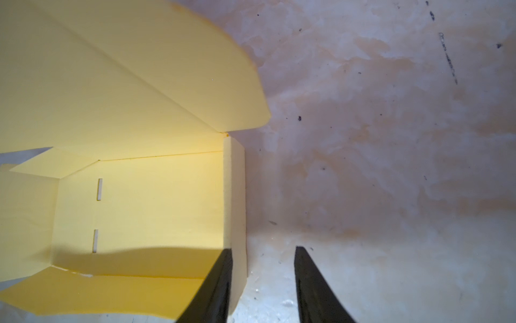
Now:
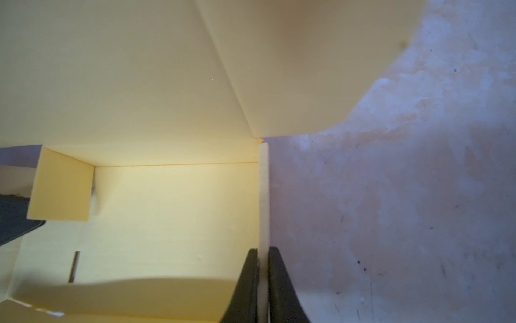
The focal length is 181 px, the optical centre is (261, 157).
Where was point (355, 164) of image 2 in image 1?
[474, 235]
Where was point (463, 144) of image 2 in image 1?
out of view
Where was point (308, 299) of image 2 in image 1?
out of view
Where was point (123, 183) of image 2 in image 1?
[219, 241]
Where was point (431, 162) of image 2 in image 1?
out of view
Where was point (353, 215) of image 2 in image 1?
[474, 292]
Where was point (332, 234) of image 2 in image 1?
[450, 310]
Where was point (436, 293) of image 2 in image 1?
out of view
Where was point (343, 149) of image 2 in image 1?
[459, 217]
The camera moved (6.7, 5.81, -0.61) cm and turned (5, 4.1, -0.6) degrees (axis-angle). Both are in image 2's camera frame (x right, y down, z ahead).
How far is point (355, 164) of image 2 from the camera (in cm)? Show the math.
Same point in image 1: (474, 235)
Lens distortion: small
Corrected for the turn = (474, 235) rotated by (-5, -4.1, 0.6) degrees = (452, 250)
Disparity in x = 452 − 355 = 97 px
Pixels from centre = 452 − 261 = 191 px
Depth = (focal length × move right − pixels from centre × move ahead) / disparity = (181 × 6.7 − 191 × (-0.61)) / 97 = (1212.7 − (-116.51)) / 97 = 1329.21 / 97 = 13.7 cm
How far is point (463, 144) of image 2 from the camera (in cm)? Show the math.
Same point in image 1: out of view, so can't triangulate
Depth ≈ 13.2 cm
